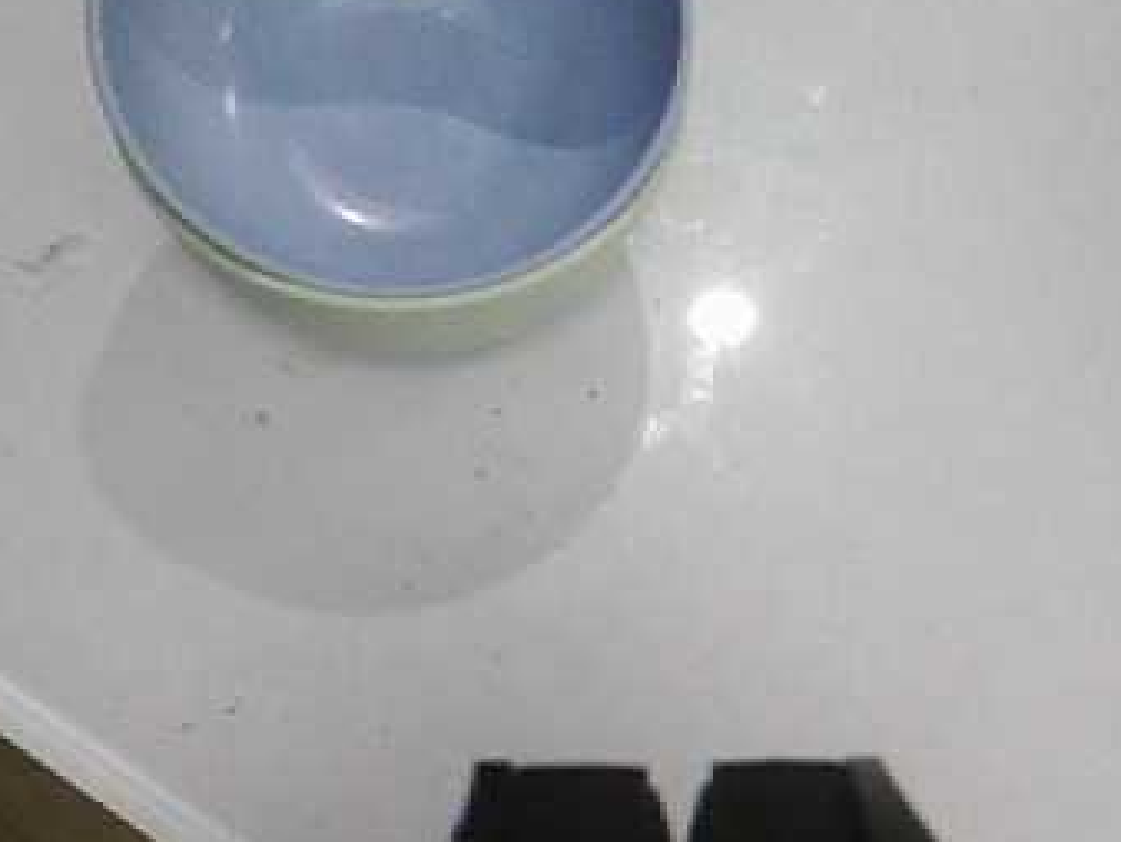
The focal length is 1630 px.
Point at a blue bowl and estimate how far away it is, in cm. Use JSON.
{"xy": [389, 28], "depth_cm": 42.2}
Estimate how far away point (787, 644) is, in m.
0.39
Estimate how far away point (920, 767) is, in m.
0.38
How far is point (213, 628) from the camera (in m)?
0.38
